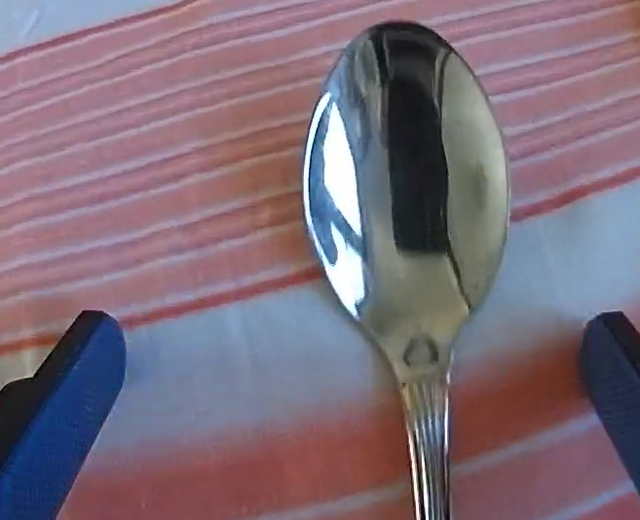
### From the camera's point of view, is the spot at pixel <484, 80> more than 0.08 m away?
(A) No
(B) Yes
B

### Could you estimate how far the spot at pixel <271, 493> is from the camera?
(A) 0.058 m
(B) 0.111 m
B

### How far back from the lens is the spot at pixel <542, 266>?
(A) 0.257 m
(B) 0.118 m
B

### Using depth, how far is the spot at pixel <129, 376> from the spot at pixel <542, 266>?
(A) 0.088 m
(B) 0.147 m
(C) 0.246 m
A

